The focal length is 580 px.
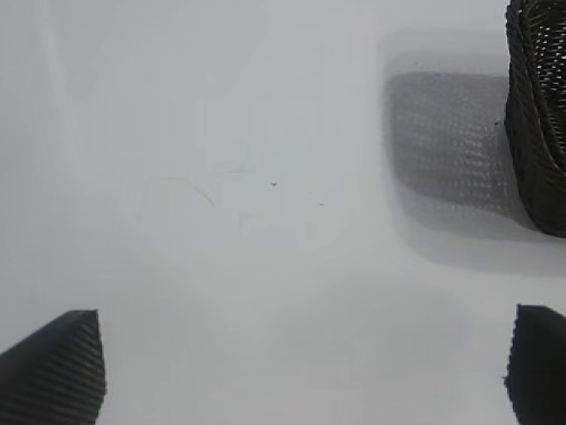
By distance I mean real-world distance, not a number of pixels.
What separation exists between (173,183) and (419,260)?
196 millimetres

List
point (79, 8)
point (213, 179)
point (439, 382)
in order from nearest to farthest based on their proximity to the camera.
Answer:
point (439, 382) → point (213, 179) → point (79, 8)

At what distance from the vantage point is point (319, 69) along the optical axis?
53.5 cm

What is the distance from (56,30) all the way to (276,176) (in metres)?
0.272

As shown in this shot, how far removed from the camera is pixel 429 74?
20.94 inches

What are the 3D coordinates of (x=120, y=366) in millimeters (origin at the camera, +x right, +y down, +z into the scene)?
(-101, 96, 373)

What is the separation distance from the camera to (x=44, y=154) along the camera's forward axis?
0.477 metres

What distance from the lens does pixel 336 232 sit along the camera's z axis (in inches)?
17.01

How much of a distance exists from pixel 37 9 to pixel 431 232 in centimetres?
43.4

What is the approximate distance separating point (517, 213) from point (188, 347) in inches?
10.33

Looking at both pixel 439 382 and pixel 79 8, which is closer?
pixel 439 382

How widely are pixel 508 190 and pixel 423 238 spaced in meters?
0.086

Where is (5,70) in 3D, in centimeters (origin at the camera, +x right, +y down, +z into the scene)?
(-24.4, -12.5, 53.2)

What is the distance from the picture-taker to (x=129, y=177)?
0.463 meters

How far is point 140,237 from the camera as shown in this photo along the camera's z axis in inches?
16.95

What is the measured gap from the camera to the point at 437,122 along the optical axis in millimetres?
497

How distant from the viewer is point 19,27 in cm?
56.7

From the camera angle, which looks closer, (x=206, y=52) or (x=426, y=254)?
(x=426, y=254)

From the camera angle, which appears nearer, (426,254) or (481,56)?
(426,254)

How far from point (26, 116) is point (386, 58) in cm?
31.9

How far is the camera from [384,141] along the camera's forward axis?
0.485m

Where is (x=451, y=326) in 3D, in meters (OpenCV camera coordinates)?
(0.112, 0.077, 0.387)

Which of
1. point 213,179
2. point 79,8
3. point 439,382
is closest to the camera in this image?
point 439,382
